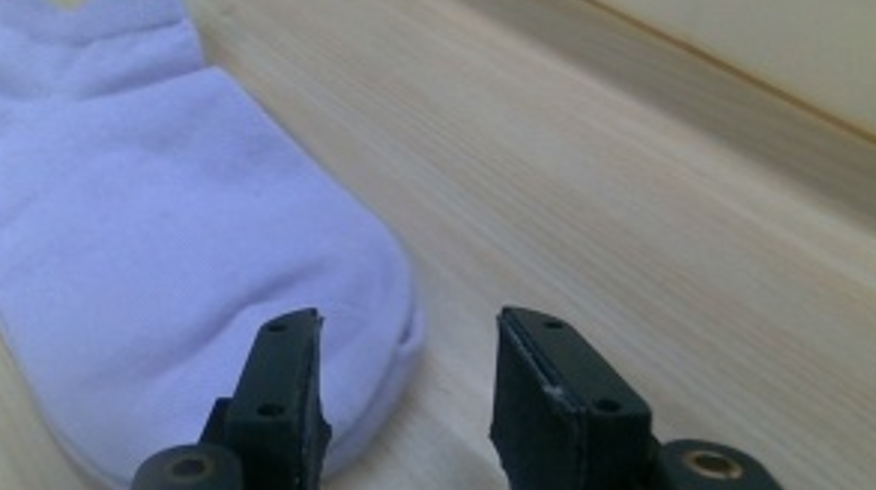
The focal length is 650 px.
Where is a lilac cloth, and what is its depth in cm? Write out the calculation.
Pixel: (153, 225)
Endpoints: (1, 331), (289, 138)
Apparent size = √((289 - 1)² + (331 - 138)²) = 347 px
True size ≈ 8.3 cm
Distance = focal length × true size / apparent size = 650 × 8.3 / 347 = 15.5 cm
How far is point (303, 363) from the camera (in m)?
0.083
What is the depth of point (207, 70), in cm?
18.3
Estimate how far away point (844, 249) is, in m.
0.147
